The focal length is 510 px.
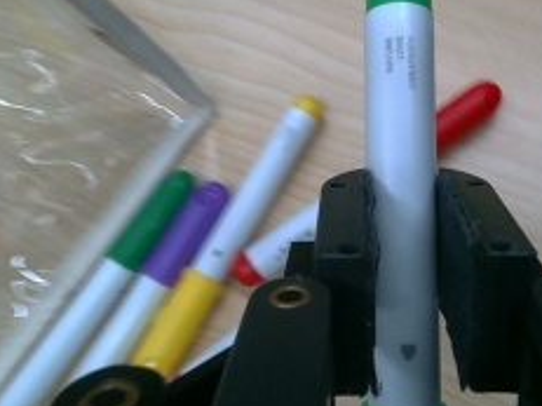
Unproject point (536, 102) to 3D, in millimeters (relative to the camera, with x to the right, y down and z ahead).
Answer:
(119, -45, 212)

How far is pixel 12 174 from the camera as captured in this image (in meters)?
0.271

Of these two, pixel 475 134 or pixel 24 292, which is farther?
pixel 24 292

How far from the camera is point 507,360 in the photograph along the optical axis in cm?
7.6

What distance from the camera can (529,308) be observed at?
0.225 ft

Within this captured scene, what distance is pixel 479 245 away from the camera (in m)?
0.075

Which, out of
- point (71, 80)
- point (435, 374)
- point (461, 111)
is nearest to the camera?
point (435, 374)

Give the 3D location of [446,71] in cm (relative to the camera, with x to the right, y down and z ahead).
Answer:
(8.3, -6.2, 22.7)

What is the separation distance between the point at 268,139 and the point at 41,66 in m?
0.133

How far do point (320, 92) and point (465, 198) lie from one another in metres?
0.161

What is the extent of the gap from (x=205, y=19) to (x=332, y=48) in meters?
0.070

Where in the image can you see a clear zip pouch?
(5, 45)

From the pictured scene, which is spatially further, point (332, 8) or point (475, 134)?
point (332, 8)

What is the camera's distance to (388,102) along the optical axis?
111 millimetres

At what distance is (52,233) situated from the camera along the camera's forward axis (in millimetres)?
255

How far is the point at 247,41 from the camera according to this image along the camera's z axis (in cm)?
26.0

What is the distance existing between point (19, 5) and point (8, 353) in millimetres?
185

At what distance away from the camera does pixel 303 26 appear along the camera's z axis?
9.98 inches
